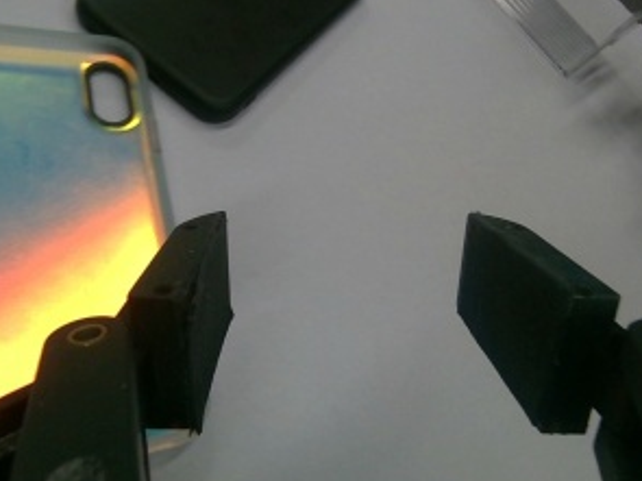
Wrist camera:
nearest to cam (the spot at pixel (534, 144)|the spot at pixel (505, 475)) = The spot at pixel (505, 475)
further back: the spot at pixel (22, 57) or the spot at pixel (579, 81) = The spot at pixel (579, 81)
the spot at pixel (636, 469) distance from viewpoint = 6 centimeters
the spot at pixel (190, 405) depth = 7 centimeters
